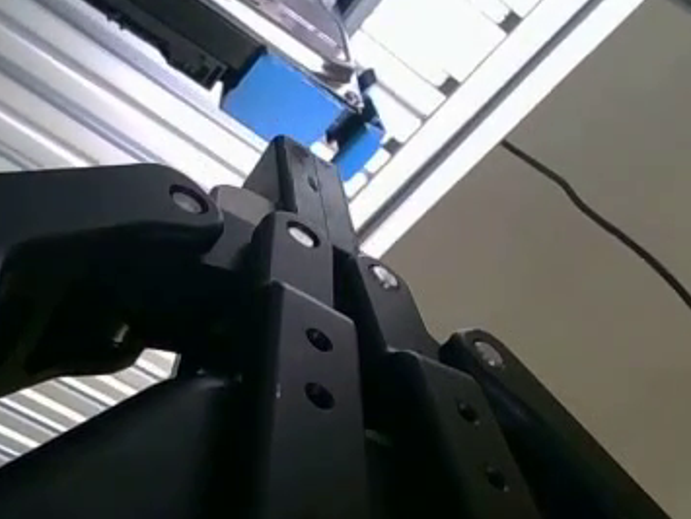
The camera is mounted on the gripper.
Between pixel (374, 483) and pixel (193, 129), which is further from where the shot was taken?

Pixel (193, 129).

In this picture, how far from the camera is pixel (343, 352)? Round it. Spell it out.

Nine centimetres.

How much distance separates the camera from pixel (374, 374)? Round it. Spell it out.

Eleven centimetres.

depth from camera for pixel (403, 65)
Round it. Spell it out.

Thirty-six centimetres.

What depth does the camera see pixel (43, 216) at? Round it. Spell it out.

Nine centimetres.

